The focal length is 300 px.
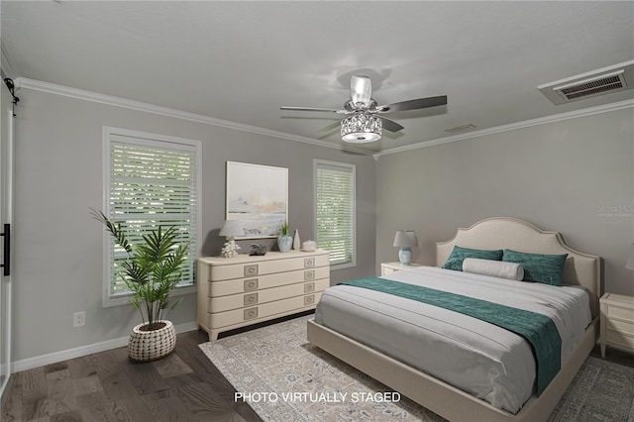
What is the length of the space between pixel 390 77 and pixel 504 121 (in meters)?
2.17

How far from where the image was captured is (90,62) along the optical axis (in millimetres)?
2486

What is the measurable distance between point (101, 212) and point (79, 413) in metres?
1.82

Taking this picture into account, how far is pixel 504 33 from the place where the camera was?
204cm

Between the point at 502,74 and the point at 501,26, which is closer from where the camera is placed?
the point at 501,26

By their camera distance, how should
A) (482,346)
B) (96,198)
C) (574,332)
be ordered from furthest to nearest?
(96,198)
(574,332)
(482,346)

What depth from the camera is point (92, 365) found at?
2.86 m

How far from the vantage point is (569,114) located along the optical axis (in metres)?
3.58

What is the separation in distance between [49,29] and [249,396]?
2.98 m

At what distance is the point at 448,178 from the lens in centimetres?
479

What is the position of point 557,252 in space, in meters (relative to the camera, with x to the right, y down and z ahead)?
(2.85, 0.49, 3.60)

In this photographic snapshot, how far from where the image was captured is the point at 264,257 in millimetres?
3861

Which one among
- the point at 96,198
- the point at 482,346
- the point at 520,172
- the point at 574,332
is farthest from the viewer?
the point at 520,172

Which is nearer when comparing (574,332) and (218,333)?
(574,332)

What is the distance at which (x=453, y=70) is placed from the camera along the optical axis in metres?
2.59

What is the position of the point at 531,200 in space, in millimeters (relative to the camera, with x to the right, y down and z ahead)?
(2784, -135, 3930)

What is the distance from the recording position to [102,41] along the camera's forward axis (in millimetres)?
2170

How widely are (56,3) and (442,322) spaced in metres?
3.19

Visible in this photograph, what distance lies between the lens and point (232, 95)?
3150mm

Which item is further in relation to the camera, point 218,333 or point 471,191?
point 471,191

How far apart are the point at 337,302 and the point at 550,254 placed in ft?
8.95

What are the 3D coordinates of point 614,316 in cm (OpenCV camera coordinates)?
(292, 104, 297)

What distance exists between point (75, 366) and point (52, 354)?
286mm
